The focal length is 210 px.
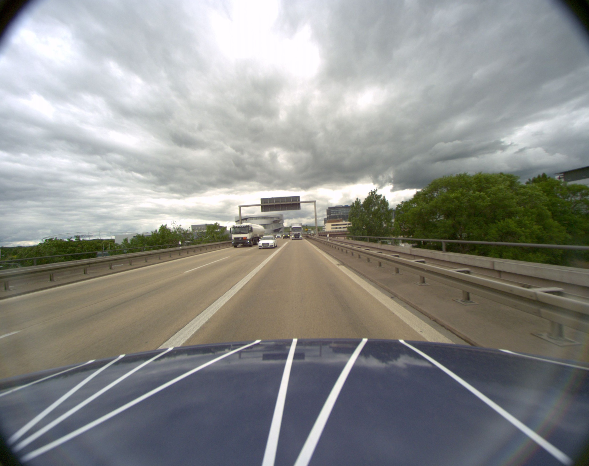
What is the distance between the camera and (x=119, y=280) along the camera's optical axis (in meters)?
9.12

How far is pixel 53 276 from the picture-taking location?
27.3ft

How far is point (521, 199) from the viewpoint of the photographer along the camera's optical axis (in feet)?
121

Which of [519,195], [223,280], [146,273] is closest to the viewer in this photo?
[223,280]

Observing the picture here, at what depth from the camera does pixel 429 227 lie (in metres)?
42.3

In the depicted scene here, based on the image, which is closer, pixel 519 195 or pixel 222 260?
pixel 222 260

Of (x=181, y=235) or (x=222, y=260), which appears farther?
(x=181, y=235)

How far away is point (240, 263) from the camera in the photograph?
12.3 m

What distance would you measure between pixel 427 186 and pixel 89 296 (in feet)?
182

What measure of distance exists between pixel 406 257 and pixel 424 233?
4113cm

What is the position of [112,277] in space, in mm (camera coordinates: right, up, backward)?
(-8896, -2031, -10054)

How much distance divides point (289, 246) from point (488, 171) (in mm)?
41552

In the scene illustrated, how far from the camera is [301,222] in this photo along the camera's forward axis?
172ft

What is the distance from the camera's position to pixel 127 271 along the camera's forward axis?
11.2 m

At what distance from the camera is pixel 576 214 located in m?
39.4

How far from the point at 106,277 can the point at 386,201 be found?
1478 inches

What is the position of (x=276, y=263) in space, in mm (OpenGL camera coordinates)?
(-1074, -1626, -11816)

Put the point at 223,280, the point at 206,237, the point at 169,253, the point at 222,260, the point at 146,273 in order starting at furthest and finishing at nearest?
the point at 206,237 → the point at 169,253 → the point at 222,260 → the point at 146,273 → the point at 223,280

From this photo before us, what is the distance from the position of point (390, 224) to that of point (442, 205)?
456 inches

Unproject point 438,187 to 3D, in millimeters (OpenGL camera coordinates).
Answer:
(29260, 9823, -42348)

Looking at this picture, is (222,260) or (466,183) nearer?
(222,260)

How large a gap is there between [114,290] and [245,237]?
19133 mm

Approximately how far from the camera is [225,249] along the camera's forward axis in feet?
79.6
